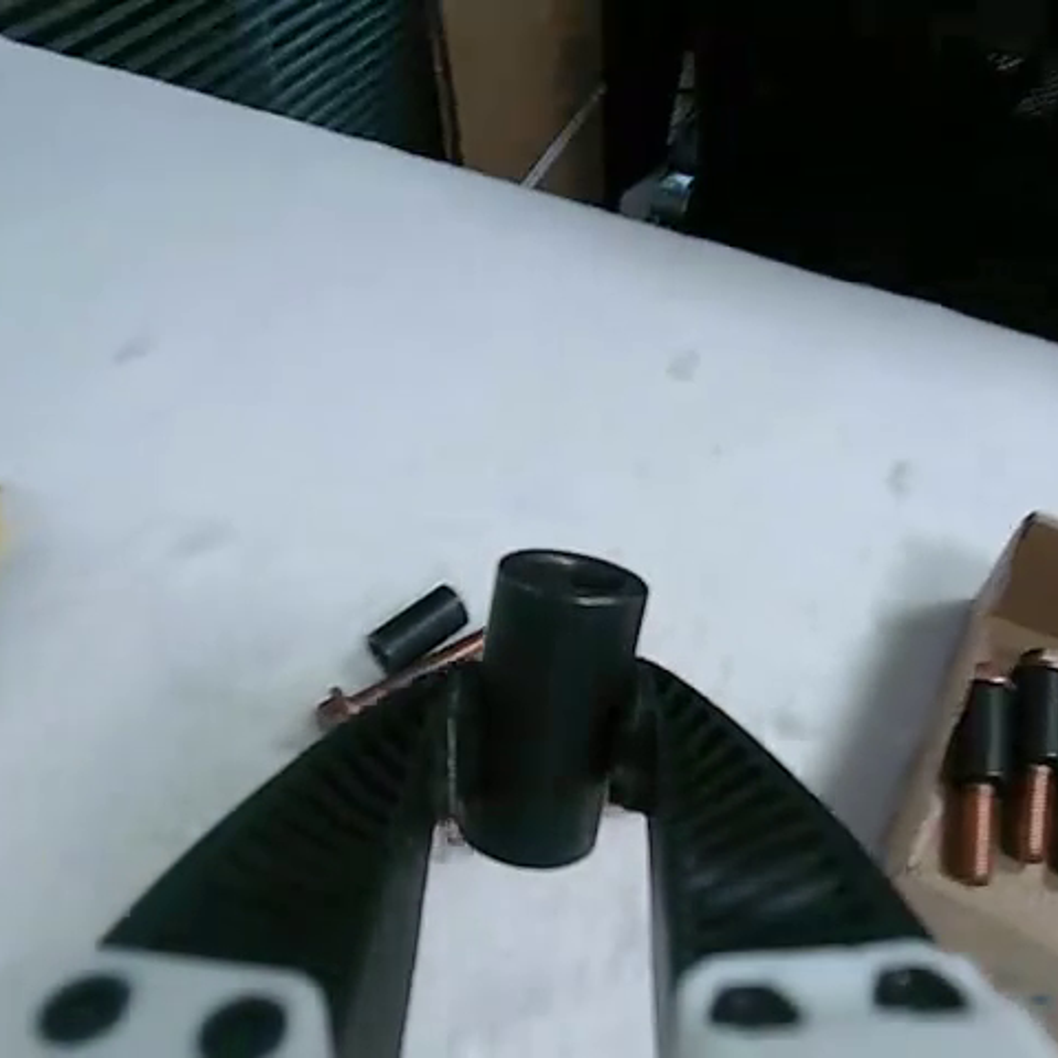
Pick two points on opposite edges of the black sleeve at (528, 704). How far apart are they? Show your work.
True size: about 1.9 cm
Edges: (479, 691), (619, 729)
Size in pixels = sqrt((619 - 479)^2 + (729 - 691)^2) = 145 px
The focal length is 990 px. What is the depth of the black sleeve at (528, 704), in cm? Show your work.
Distance from the camera = focal length * true size / size in pixels = 990 * 1.9 / 145 = 13.0 cm
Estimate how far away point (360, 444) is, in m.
0.42
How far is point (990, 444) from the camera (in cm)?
43.3
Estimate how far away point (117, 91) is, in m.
0.62
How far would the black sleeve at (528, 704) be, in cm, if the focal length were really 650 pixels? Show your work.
Distance from the camera = focal length * true size / size in pixels = 650 * 1.9 / 145 = 8.5 cm
